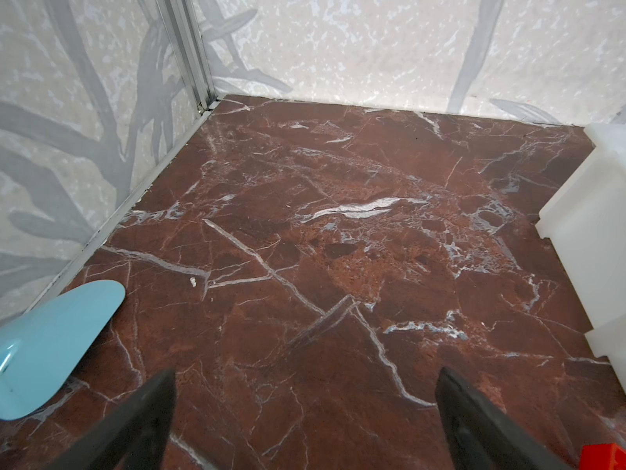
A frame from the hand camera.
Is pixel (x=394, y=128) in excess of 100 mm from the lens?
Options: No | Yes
Yes
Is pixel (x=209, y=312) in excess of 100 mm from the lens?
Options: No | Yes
Yes
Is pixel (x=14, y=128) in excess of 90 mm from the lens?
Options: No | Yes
Yes
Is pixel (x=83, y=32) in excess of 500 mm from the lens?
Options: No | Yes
No
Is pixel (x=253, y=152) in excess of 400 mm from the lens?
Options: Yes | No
No
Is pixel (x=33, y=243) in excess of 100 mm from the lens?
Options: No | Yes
Yes
